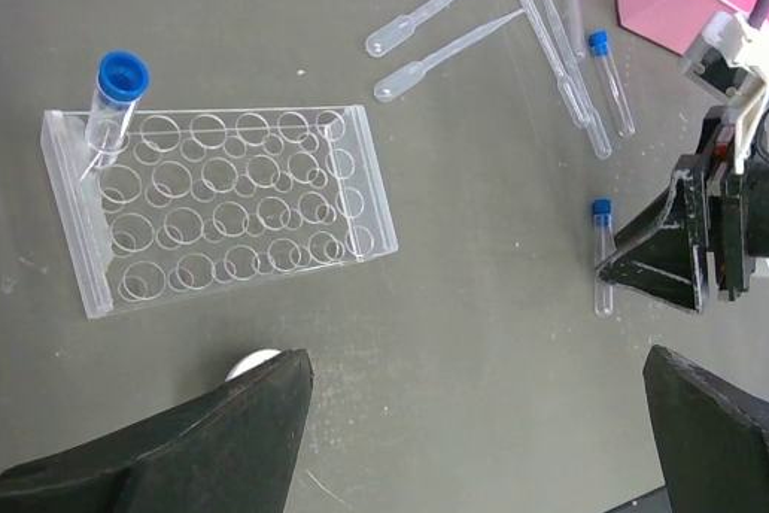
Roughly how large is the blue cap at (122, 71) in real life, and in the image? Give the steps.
True size ≈ 1.5 cm
Edge pixels: (122, 52), (122, 102)
Apparent size = 102 − 52 = 50 px
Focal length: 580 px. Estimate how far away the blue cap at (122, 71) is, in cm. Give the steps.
Depth = focal length × true size / apparent size = 580 × 1.5 / 50 = 17.4 cm
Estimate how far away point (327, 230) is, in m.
0.304
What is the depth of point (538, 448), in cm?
37.9
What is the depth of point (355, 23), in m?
0.332
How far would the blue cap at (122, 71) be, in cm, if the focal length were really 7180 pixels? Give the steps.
Depth = focal length × true size / apparent size = 7180 × 1.5 / 50 = 215.4 cm
